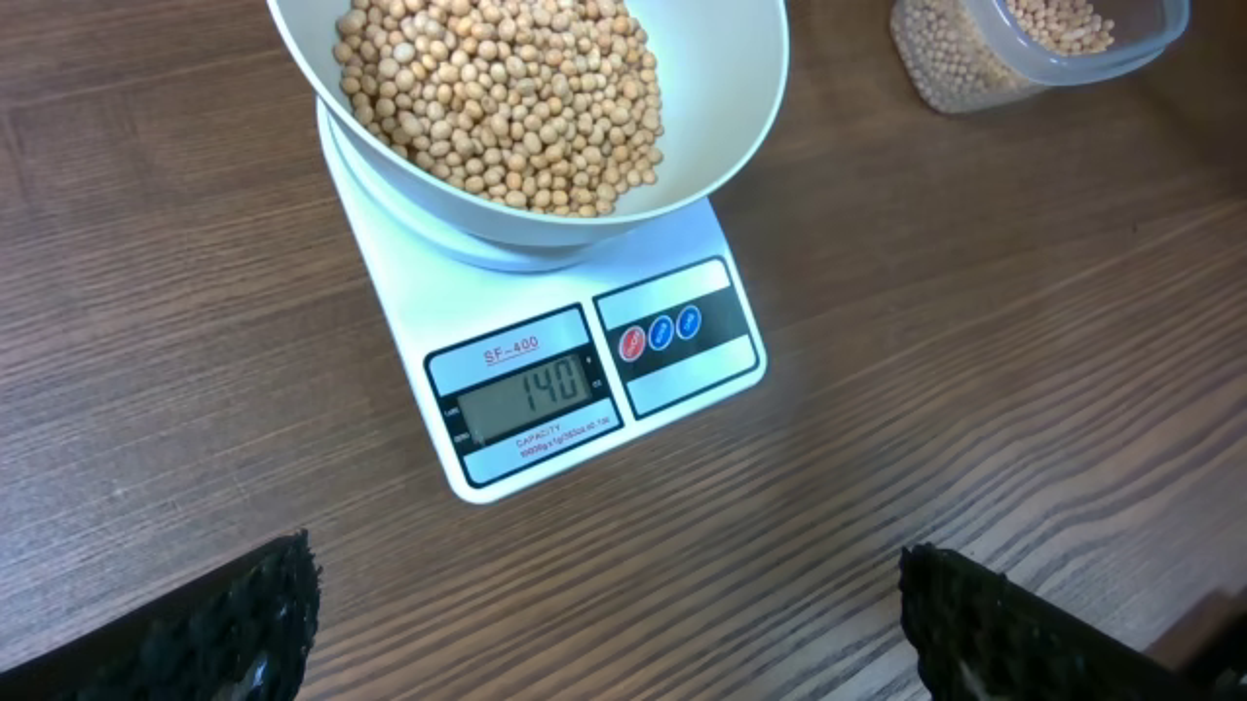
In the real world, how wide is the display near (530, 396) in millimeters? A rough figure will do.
About 20mm
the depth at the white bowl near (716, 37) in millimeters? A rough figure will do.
About 251mm
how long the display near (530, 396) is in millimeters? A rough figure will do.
About 51mm
